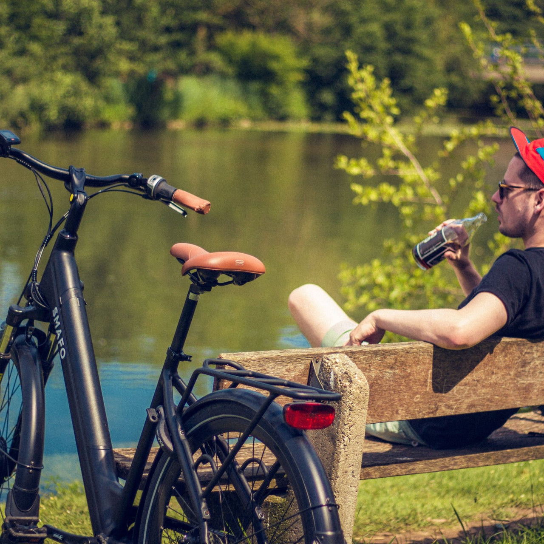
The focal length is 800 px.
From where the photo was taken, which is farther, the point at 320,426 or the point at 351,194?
the point at 351,194

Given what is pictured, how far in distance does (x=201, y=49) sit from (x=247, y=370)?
4536 cm

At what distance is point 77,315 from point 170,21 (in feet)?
140

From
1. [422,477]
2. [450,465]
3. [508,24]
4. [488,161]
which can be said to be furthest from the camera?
[508,24]

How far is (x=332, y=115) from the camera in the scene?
150 feet

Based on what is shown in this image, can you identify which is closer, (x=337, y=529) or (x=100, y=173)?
(x=337, y=529)

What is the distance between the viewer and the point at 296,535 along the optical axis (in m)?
1.84

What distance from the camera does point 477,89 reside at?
52.7 m

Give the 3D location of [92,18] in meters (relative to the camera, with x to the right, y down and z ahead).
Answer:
(-7.38, -10.40, 33.00)

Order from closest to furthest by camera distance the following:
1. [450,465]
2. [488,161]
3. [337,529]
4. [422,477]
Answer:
[337,529]
[450,465]
[422,477]
[488,161]

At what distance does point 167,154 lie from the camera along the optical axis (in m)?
20.2

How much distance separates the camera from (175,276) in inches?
320

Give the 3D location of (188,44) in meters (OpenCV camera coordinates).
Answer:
(-4.64, -12.69, 44.94)

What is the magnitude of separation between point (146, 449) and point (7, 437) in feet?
2.97

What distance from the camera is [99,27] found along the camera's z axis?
33531 mm

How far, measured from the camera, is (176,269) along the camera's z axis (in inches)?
334

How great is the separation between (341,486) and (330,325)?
99 cm

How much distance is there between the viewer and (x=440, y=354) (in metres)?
2.31

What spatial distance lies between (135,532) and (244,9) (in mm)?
50827

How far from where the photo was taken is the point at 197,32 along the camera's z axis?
46344mm

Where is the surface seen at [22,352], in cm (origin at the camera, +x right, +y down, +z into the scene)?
(-83, 27, 269)

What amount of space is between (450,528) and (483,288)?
126 centimetres

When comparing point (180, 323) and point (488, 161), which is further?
point (488, 161)
